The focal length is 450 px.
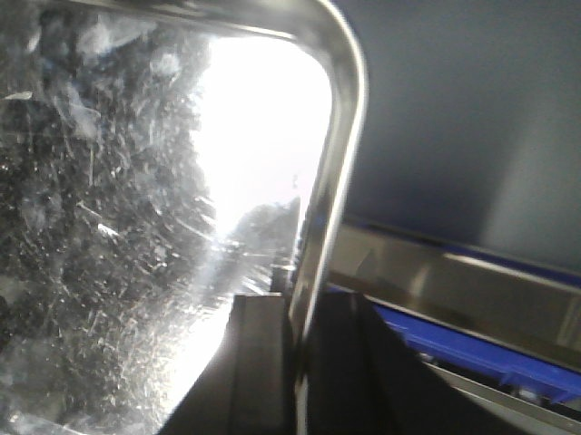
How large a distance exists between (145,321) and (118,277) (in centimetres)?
1.7

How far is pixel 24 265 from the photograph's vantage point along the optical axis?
16.0 centimetres

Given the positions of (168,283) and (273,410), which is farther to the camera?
(168,283)

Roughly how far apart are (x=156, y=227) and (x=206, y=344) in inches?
1.64

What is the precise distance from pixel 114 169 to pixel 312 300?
0.270 ft

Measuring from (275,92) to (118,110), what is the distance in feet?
0.169

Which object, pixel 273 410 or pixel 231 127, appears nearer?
pixel 273 410

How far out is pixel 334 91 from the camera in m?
0.131

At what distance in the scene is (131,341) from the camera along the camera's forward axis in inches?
6.05

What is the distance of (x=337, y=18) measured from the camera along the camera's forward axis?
0.136m

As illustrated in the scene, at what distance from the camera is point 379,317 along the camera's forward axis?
3.76 inches

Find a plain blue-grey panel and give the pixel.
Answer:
(472, 118)

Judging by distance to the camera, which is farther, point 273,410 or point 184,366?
point 184,366

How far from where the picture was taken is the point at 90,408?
0.523 feet

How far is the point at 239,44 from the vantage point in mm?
136

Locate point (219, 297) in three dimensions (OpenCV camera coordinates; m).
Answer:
(-0.023, 0.030, 0.144)

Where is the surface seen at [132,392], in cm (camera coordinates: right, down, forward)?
(-5.4, 6.5, 15.5)

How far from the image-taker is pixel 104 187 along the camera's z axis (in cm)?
15.0
